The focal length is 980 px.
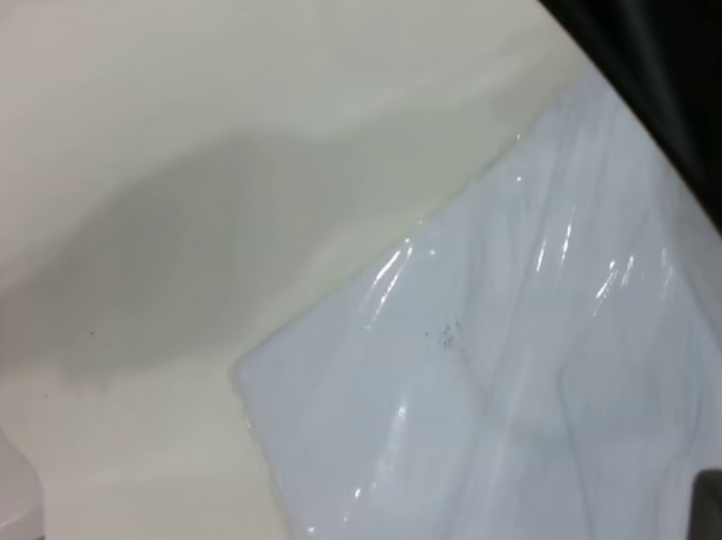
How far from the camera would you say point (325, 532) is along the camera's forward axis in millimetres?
329

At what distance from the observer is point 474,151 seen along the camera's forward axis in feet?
1.24

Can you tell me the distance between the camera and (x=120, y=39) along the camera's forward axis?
549 mm

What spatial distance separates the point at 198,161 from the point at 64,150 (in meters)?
0.10

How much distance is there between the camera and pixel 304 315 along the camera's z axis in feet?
1.26

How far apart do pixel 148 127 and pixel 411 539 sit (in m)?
0.27

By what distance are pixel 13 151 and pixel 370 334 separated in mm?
290

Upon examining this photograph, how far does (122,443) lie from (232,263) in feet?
0.28

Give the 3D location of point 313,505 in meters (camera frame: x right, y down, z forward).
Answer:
(-0.016, 0.080, 0.336)

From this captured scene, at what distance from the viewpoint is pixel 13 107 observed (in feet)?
1.88

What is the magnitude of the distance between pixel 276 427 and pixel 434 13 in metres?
0.19

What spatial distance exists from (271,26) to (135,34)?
10.0 cm

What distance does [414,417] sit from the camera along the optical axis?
12.90 inches

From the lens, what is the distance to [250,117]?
45.9 cm

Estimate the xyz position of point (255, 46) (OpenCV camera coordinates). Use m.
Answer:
(-0.051, -0.109, 0.484)

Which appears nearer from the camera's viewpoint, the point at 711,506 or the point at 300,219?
the point at 711,506

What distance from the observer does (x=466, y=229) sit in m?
0.35

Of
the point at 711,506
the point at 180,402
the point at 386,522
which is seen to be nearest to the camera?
the point at 711,506

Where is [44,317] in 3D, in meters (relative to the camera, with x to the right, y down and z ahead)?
(-0.147, 0.022, 0.466)

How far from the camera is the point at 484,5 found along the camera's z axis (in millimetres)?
415

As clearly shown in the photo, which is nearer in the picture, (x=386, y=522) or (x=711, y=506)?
(x=711, y=506)

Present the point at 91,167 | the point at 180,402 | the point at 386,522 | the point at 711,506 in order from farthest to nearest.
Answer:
the point at 91,167, the point at 180,402, the point at 386,522, the point at 711,506

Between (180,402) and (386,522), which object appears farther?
(180,402)
